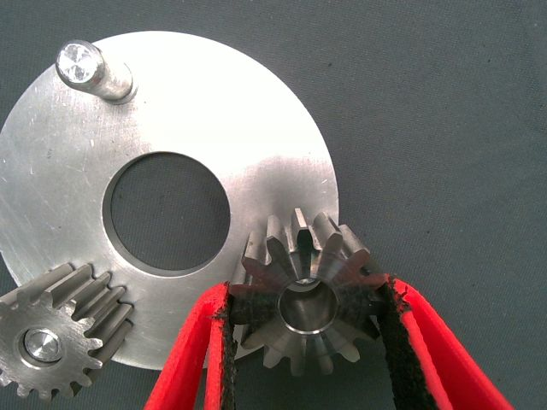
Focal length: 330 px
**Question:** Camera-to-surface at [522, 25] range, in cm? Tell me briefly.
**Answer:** Close to 13.0 cm.

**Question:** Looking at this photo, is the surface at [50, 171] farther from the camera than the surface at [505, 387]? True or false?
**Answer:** false

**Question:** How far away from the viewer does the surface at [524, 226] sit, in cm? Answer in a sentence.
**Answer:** I'd estimate 14.4 cm.

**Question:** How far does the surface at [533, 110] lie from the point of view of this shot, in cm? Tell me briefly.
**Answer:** 13.5 cm, roughly.

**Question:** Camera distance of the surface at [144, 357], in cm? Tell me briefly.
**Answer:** Somewhere near 14.4 cm.

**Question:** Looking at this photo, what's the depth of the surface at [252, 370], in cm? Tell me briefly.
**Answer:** 15.1 cm.

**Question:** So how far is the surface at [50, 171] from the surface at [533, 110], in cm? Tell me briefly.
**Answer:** Close to 19.8 cm.

